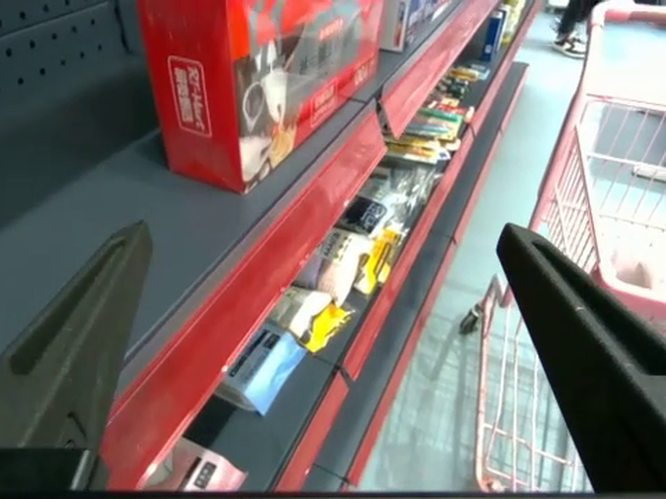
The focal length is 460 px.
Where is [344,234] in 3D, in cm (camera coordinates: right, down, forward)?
(1.8, -2.4, 79.8)

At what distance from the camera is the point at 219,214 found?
0.286 meters

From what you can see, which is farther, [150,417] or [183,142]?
[183,142]

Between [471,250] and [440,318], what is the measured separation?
13.71 inches

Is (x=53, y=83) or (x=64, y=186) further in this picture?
(x=53, y=83)

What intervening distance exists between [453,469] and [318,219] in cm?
101.0

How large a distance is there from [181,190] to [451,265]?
4.541 ft

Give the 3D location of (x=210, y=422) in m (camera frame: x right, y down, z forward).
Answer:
(-0.171, 0.240, 0.619)

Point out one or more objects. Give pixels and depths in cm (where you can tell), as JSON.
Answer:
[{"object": "red box", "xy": [260, 83], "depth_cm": 27.0}, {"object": "grey top shelf", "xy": [15, 319]}]

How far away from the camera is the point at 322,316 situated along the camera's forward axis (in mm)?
747

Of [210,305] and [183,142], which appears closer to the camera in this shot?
[210,305]

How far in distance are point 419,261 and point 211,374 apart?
121.9 cm

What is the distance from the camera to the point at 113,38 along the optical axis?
51.0cm

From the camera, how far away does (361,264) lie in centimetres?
80.0

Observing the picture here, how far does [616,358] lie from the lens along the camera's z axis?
0.289 feet

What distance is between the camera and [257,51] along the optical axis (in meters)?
0.257

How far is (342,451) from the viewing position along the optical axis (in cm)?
99.4

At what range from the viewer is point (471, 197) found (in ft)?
5.476
